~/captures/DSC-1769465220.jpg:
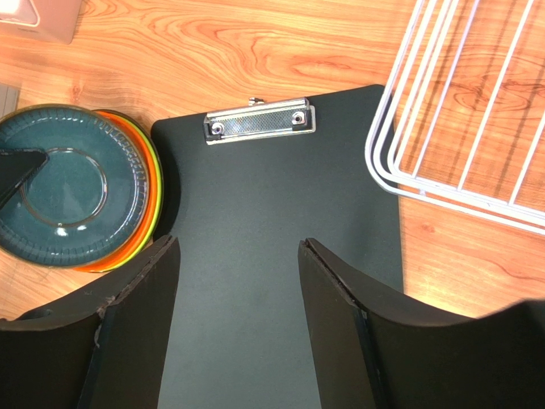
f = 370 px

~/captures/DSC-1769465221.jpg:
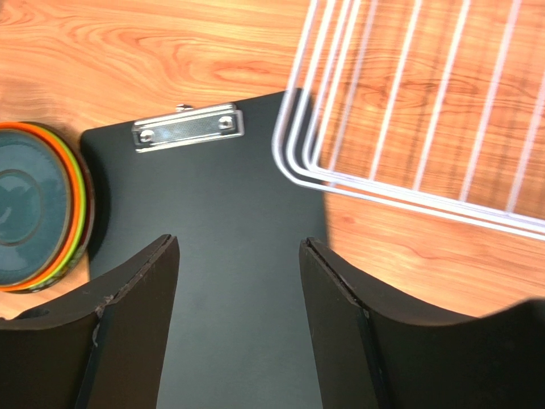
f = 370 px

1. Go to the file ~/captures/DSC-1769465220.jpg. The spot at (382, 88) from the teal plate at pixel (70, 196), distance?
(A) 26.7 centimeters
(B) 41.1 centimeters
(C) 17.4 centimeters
A
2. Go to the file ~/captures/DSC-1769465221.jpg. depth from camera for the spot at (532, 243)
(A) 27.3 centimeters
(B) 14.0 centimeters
A
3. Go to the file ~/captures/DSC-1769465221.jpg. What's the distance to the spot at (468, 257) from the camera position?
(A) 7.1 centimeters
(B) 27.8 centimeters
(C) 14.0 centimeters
B
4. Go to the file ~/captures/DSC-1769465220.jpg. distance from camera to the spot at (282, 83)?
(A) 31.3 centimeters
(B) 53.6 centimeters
A
